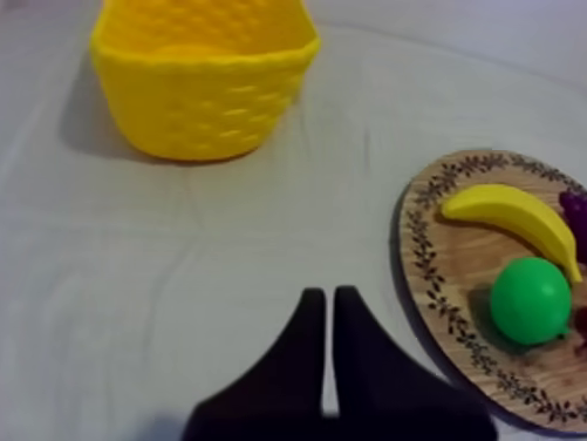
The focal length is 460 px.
The depth of the surface at (202, 386) is 27.8 centimeters.
In this image, the depth of the surface at (463, 35) is roughly 68.3 centimeters.
Comparing the surface at (327, 236) with the surface at (461, 169), the nearer to the camera is the surface at (327, 236).
